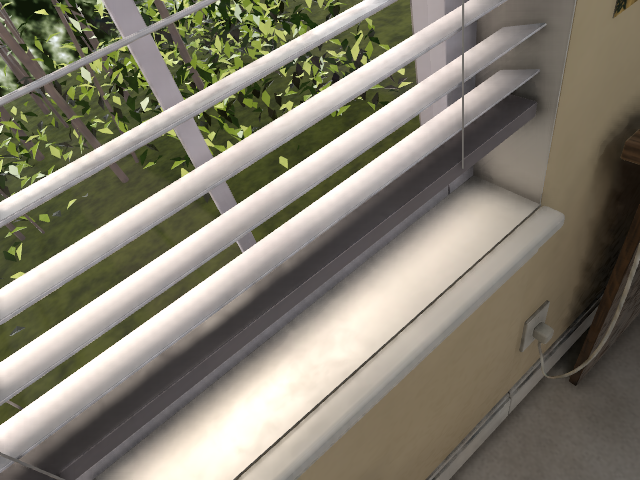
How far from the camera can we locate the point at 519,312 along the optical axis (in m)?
0.758

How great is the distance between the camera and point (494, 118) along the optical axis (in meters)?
0.479

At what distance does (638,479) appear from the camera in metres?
0.935

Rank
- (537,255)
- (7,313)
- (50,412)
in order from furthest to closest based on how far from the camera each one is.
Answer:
(537,255) → (50,412) → (7,313)

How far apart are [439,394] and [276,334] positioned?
33.3 cm

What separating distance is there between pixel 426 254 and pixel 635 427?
85.8 cm

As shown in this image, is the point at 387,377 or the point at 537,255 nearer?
the point at 387,377

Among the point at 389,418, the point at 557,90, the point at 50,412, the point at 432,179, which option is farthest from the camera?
the point at 389,418

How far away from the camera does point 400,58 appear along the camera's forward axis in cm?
34.2

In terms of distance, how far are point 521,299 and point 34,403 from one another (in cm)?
69.6

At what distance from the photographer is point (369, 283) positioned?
1.825 feet

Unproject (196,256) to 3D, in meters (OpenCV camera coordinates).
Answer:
(-0.091, 0.012, 0.311)

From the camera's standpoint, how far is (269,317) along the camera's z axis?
375mm

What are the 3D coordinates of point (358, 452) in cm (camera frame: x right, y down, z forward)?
(5.5, 30.4, 60.5)

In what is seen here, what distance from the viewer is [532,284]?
72.7 centimetres

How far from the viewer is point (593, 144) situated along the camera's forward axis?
1.942ft

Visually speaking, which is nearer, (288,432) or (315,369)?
(288,432)

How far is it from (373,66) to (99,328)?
0.948 feet

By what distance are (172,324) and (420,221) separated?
1.277ft

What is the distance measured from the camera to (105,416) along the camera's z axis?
33.6cm

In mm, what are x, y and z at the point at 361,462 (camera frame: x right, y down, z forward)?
(62, 332, 632)

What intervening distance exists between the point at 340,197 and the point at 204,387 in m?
0.290
